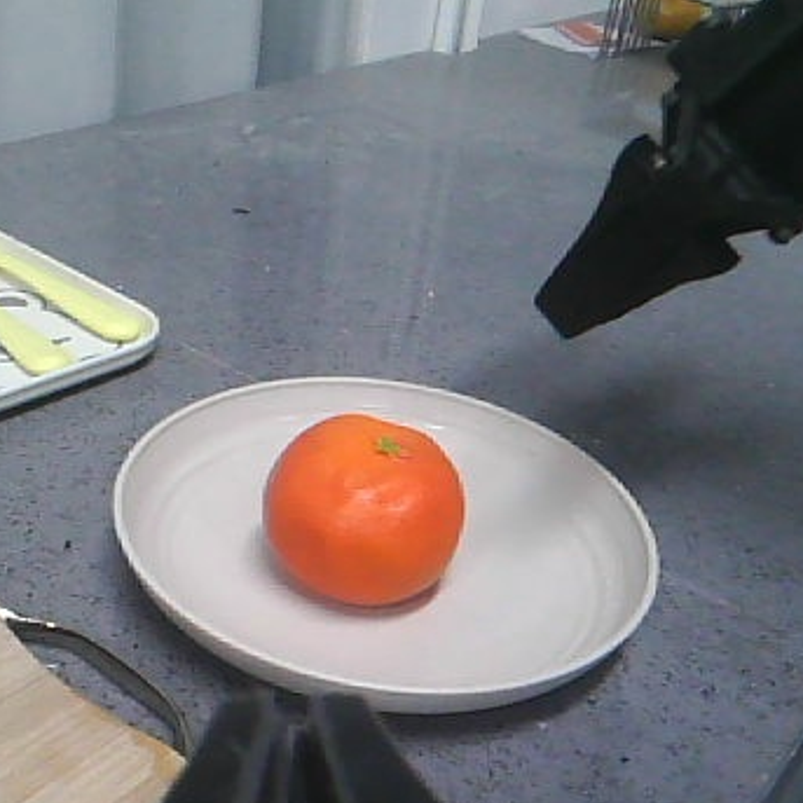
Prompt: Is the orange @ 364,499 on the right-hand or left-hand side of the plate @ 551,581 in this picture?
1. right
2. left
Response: 2

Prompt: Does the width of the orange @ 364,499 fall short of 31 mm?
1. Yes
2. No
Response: 2

